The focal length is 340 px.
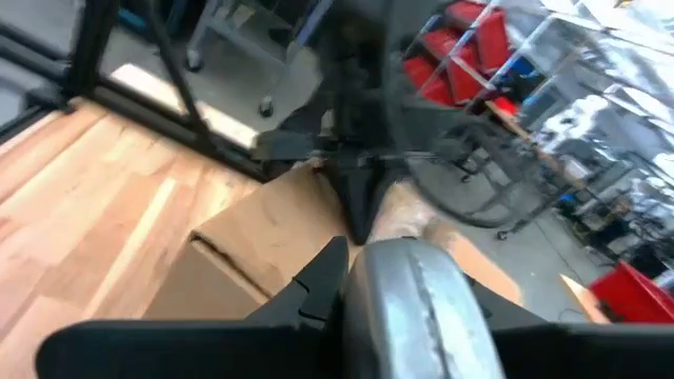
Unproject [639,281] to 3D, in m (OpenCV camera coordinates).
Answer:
(1.363, 0.407, 1.529)

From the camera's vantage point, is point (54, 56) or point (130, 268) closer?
point (130, 268)

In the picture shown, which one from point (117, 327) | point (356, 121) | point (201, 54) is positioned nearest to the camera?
point (117, 327)

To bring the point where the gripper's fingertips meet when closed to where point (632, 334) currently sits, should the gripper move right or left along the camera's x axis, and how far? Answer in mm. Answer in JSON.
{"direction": "right", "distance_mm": 20}

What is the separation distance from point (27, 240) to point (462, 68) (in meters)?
2.85

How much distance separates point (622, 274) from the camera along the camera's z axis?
5.215 feet

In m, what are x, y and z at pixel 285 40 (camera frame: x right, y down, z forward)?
(-0.429, -1.234, 2.774)

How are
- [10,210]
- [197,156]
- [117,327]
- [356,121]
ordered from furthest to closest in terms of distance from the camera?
[197,156] > [10,210] > [356,121] > [117,327]

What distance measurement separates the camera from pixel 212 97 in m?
2.22

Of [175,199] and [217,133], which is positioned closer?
[175,199]

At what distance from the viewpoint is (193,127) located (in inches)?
25.62

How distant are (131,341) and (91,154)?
58.6 cm

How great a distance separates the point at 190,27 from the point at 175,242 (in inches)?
95.68

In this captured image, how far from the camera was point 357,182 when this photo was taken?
0.949 ft

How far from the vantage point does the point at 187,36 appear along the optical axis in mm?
2428

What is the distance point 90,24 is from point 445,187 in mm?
3620

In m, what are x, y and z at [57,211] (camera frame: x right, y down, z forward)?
(-0.344, 0.024, 0.414)

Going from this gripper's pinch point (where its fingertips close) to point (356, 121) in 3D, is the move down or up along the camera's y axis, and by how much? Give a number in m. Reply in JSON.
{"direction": "up", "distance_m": 0.072}

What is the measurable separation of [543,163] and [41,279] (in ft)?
11.61

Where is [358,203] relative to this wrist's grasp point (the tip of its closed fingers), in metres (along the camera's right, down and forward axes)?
(0.007, -0.008, 0.186)

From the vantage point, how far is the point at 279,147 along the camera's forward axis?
277mm

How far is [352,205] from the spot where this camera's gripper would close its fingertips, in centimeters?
18.7

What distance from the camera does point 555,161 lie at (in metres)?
3.13

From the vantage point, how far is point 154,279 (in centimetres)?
42.7

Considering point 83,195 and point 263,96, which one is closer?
point 83,195

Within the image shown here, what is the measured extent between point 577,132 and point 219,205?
11.011 feet

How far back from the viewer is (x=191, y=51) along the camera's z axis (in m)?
2.22
